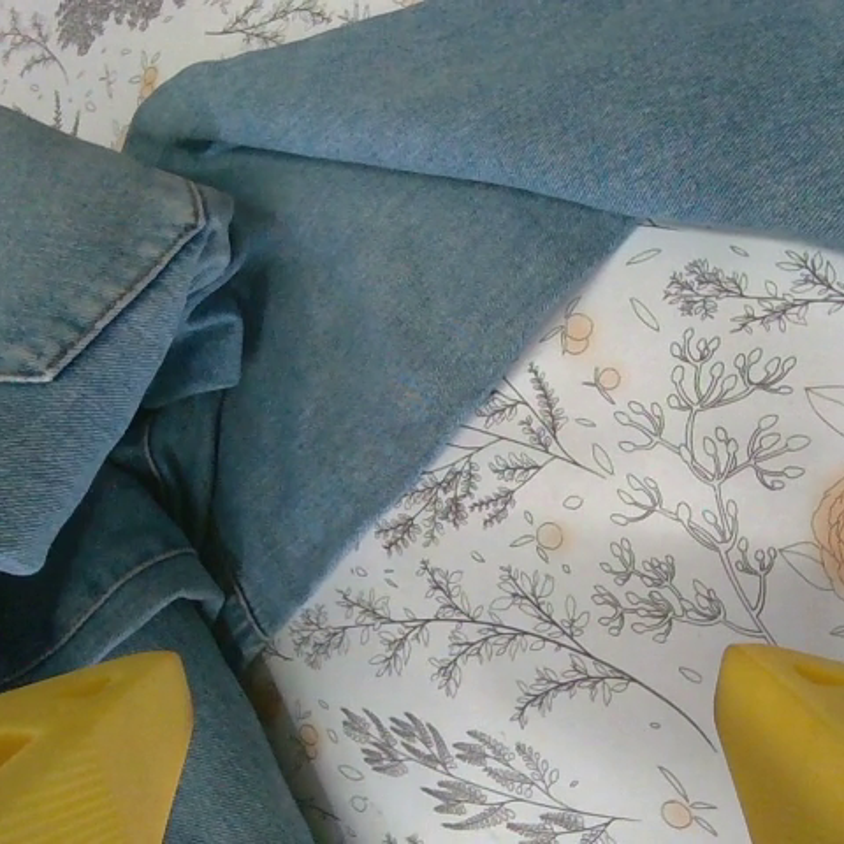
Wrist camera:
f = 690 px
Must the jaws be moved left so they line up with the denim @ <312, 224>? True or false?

true

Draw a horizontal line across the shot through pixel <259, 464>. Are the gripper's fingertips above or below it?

below

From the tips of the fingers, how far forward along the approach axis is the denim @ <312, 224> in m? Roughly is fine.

0.22 m

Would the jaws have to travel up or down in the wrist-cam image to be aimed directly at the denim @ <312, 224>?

up

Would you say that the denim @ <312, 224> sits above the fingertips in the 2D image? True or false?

true

